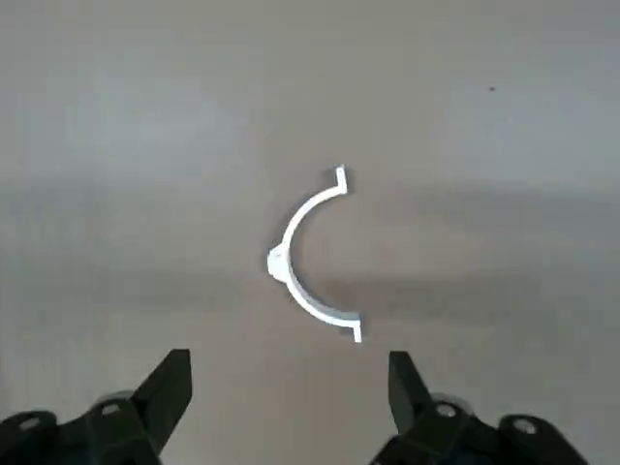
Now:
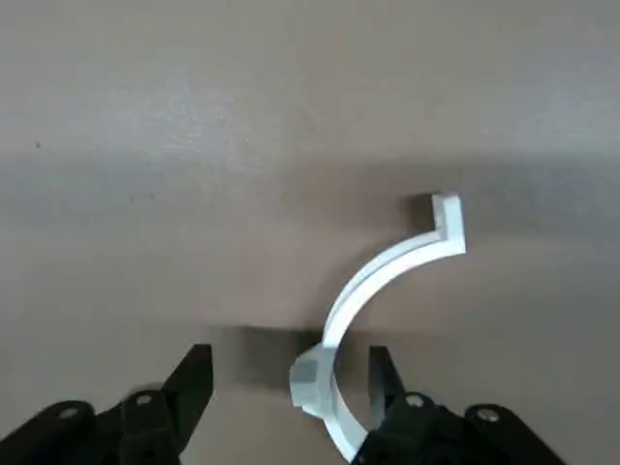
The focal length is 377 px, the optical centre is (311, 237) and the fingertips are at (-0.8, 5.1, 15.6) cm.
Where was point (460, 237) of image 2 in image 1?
[345, 184]
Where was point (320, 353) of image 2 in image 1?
[280, 245]
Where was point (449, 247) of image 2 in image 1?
[339, 190]
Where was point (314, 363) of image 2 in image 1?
[279, 255]
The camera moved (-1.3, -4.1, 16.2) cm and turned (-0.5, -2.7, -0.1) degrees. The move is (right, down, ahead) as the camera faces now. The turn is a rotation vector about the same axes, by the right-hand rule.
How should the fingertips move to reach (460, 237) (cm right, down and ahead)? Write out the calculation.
In image 1: (345, 184)
Lens distortion: small
Corrected for the turn = (345, 184) rotated by (0.5, 2.7, 0.1) degrees = (363, 180)
Disparity in x = 363 - 460 = -97 px
Pixels from centre = 363 - 311 = 52 px
Depth = (focal length * move right - pixels from centre * move ahead) / disparity = (377 * (-1.3) - 52 * 16.2) / (-97) = (-490.1 - 842.4) / (-97) = -1332.5 / (-97) = 13.7 cm
Right of the camera = (x - centre x) * depth / focal length = (460 - 311) * 13.7 / 377 = 5.4 cm
Down from the camera = (y - centre y) * depth / focal length = (237 - 237) * 13.7 / 377 = 0.0 cm
Offset = (right, down, depth) - fingertips = (5.4, 0.0, 13.7) - (-0.8, 5.1, 15.6) = (6.2, -5.1, -1.9) cm
Between the fingers? no
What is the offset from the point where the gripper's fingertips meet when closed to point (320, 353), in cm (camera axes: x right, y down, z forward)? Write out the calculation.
In image 1: (280, 245)
Lens distortion: small
Corrected for the turn = (280, 245) rotated by (0.5, 2.7, 0.1) degrees = (298, 242)
Disparity in y = 242 - 353 = -111 px
Pixels from centre = 242 - 237 = 5 px
Depth = (focal length * move down - pixels from centre * move ahead) / disparity = (377 * (-4.1) - 5 * 16.2) / (-111) = (-1545.7 - 81) / (-111) = -1626.7 / (-111) = 14.7 cm
Right of the camera = (x - centre x) * depth / focal length = (320 - 311) * 14.7 / 377 = 0.4 cm
Down from the camera = (y - centre y) * depth / focal length = (353 - 237) * 14.7 / 377 = 4.5 cm
Offset = (right, down, depth) - fingertips = (0.4, 4.5, 14.7) - (-0.8, 5.1, 15.6) = (1.2, -0.6, -0.9) cm
Between the fingers? yes
